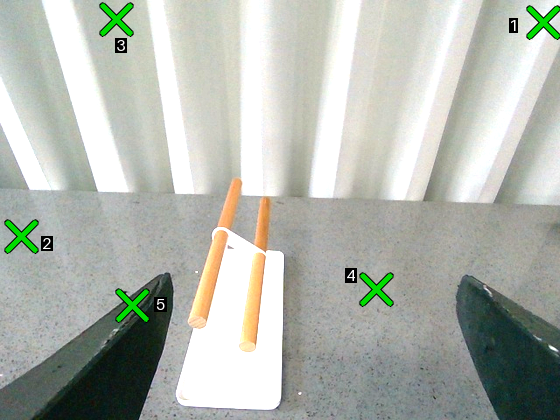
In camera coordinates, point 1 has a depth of 53 centimetres.
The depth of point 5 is 8 centimetres.
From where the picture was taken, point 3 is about 55 centimetres away.
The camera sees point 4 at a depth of 49 centimetres.
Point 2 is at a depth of 57 centimetres.
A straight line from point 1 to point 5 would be 70 centimetres long.
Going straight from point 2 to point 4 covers 57 centimetres.
